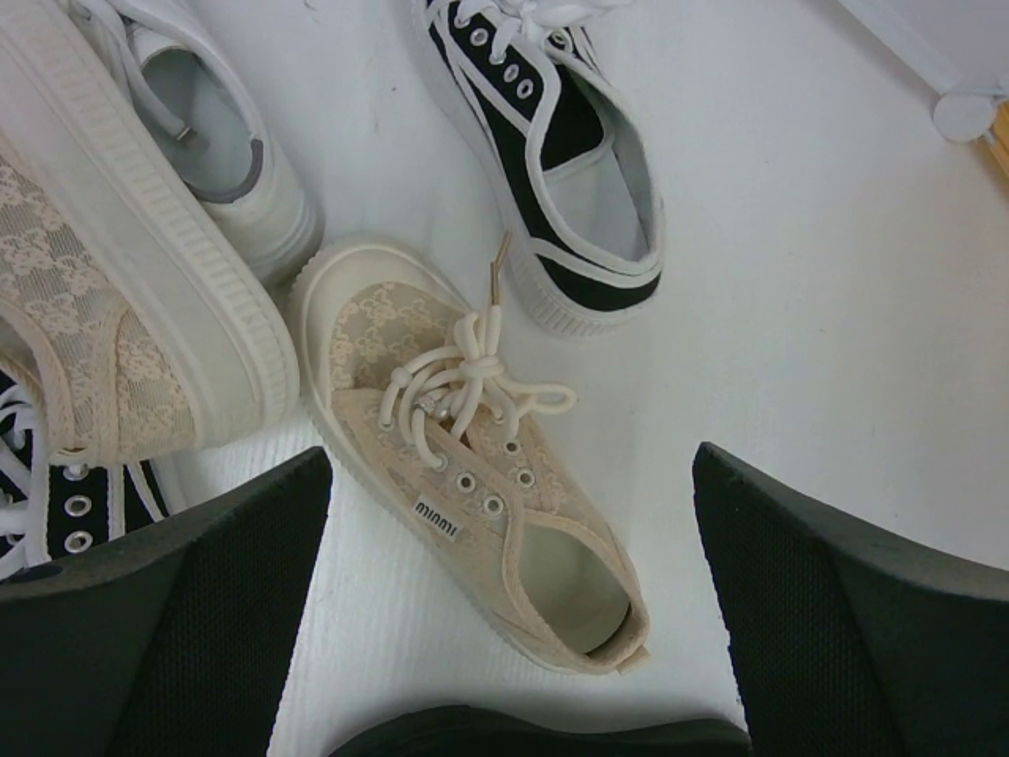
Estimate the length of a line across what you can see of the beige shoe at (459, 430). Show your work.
Actual size ≈ 23.5 cm
Endpoints: (315, 257), (645, 653)
Size in the image = √((645 − 315)² + (653 − 257)²) = 515 px
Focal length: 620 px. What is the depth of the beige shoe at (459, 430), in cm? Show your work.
Distance = focal length × actual size / size in the image = 620 × 23.5 / 515 = 28.3 cm
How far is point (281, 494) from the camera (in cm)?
11.8
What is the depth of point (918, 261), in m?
0.417
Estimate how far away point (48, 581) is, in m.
0.071
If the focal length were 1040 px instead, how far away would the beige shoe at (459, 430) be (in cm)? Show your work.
Distance = focal length × actual size / size in the image = 1040 × 23.5 / 515 = 47.5 cm
